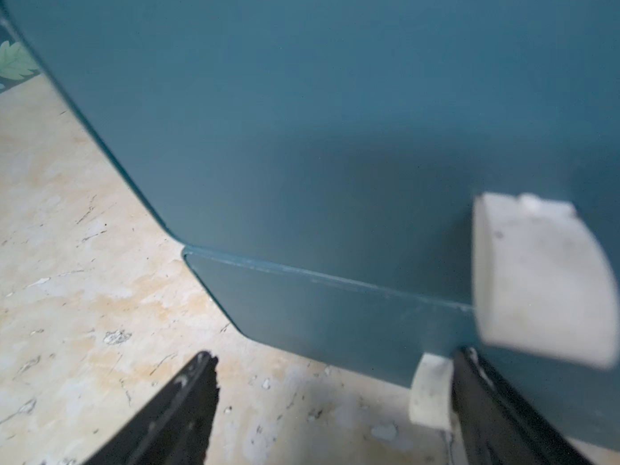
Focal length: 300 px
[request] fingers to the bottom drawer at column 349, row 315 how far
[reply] 1.7 cm
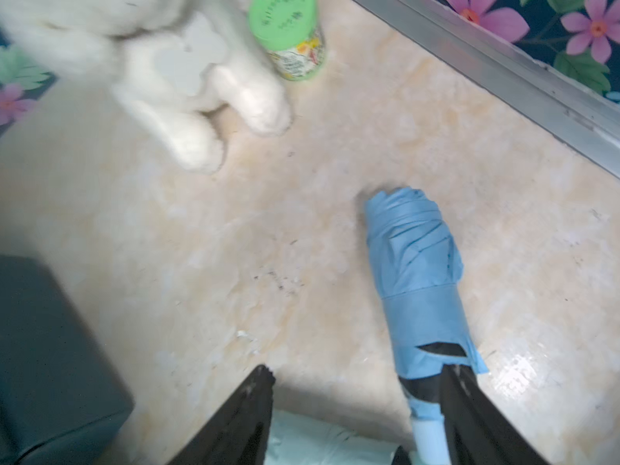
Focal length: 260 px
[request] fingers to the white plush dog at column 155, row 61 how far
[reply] 24.4 cm
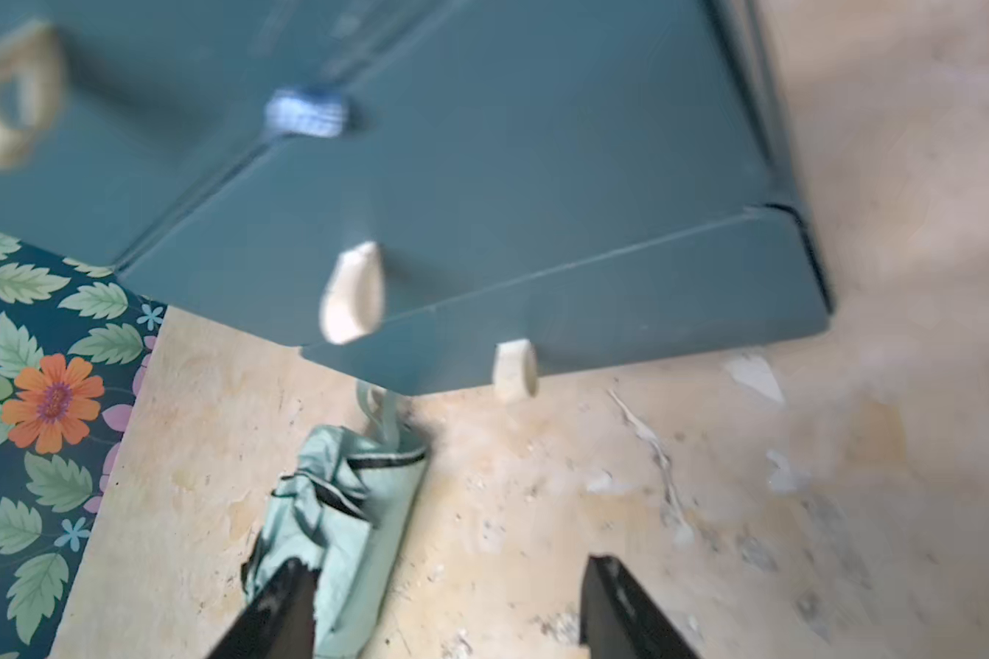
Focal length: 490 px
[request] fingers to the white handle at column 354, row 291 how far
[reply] 6.2 cm
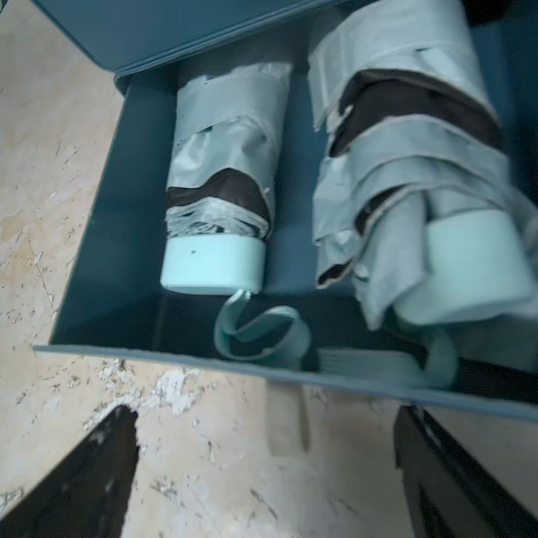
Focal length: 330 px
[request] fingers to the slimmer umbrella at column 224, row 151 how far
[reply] 10.8 cm
